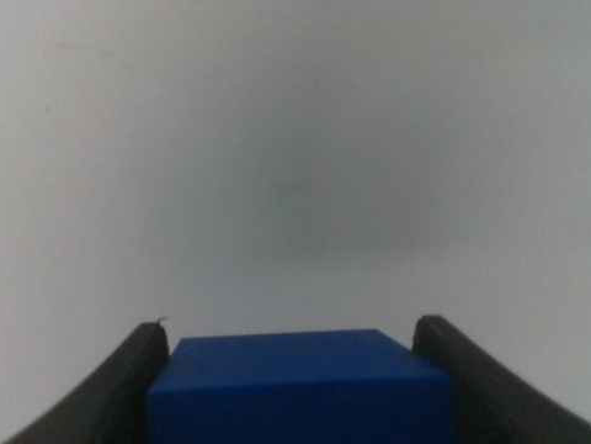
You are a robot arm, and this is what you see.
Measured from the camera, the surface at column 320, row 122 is 0.218 meters away.
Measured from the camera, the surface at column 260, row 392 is 0.096 meters away.
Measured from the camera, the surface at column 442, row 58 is 0.223 meters away.
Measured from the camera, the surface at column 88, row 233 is 0.209 meters away.
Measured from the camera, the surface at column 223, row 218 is 0.215 meters away.
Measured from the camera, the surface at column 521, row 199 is 0.229 meters away.
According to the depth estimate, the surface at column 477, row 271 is 0.228 meters from the camera.
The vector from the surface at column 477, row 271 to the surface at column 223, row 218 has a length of 0.104 meters.
